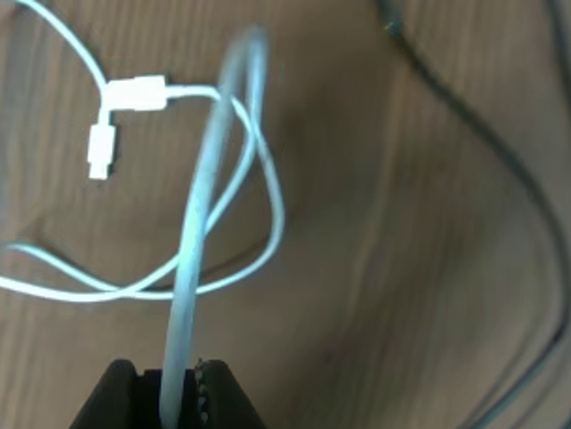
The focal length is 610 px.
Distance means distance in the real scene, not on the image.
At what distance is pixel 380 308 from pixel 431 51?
0.467ft

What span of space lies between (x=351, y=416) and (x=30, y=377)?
0.18 metres

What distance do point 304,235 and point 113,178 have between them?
0.11m

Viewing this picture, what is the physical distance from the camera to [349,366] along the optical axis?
0.35 metres

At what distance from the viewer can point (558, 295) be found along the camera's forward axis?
1.380 ft

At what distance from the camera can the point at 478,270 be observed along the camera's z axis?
385 mm

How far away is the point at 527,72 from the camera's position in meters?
0.38

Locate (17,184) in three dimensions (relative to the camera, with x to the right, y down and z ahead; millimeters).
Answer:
(-117, -13, 251)

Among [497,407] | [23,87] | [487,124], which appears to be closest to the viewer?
[23,87]

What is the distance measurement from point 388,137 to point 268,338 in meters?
0.12

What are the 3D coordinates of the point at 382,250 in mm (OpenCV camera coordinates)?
(51, 19, 350)

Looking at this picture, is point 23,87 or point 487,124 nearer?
point 23,87

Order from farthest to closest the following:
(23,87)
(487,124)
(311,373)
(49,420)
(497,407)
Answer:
(497,407) > (487,124) > (311,373) > (49,420) > (23,87)

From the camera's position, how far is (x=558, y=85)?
0.39 metres

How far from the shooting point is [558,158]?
0.40 meters

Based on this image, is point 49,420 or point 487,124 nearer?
point 49,420

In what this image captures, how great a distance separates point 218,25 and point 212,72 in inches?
0.86

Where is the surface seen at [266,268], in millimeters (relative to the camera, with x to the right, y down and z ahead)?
(-11, 27, 317)

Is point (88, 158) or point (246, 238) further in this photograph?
point (246, 238)

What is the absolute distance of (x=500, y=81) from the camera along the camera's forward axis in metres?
0.37

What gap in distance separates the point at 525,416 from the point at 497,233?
4.99 inches

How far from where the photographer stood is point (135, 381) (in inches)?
3.35

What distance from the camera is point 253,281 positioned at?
315 mm
